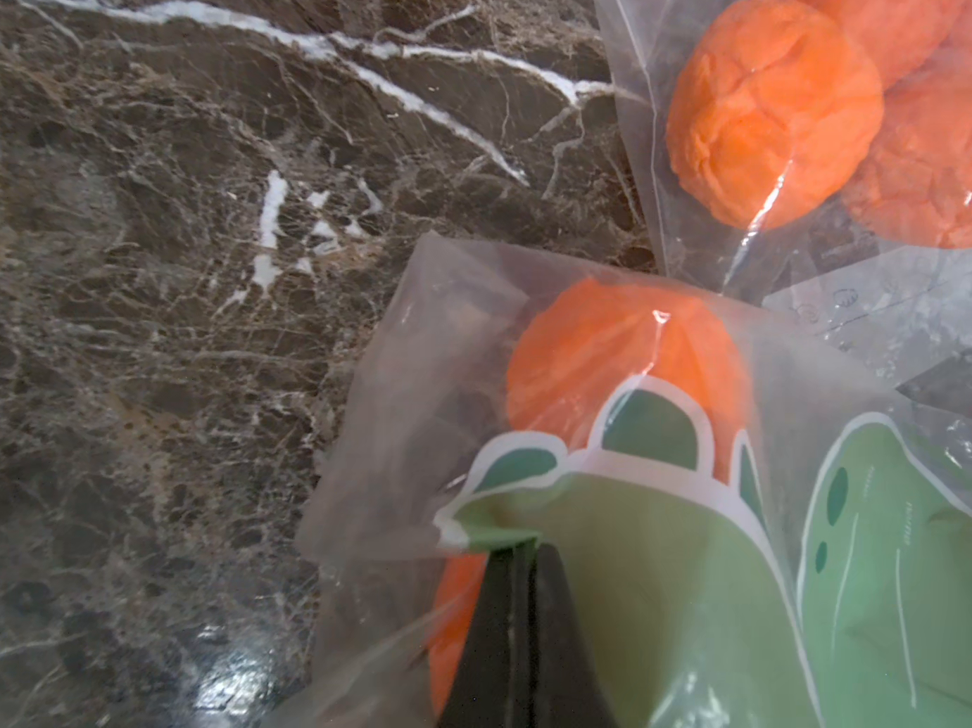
Prompt: To set a cup down as far from the marble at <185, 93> as possible, which side of the image should it go on, left or right?
Response: Right

Prompt: Pushing the marble rightward: does that bring it nearer the image centre?
Response: Yes

Prompt: Suppose the arm on whichever side of the frame is closer handles the orange at <776, 102>. Is that the left-side arm?
Response: No

